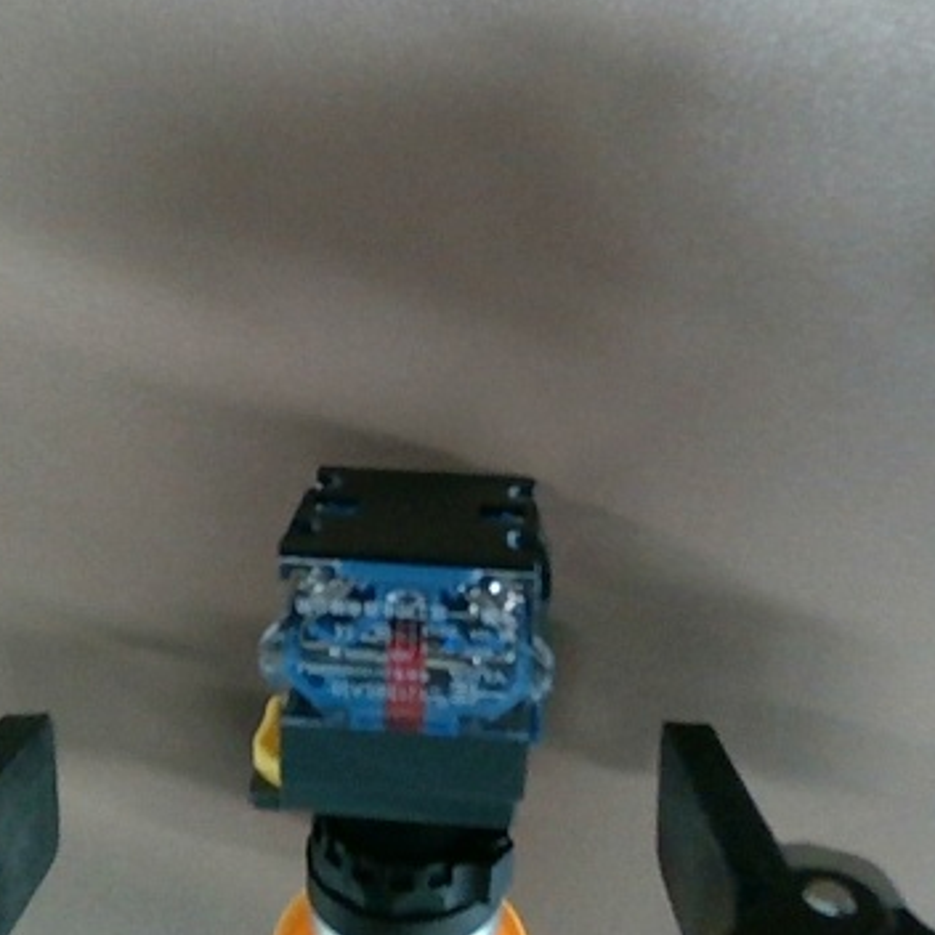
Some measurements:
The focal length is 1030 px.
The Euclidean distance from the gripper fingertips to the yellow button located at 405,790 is 0.031 m.
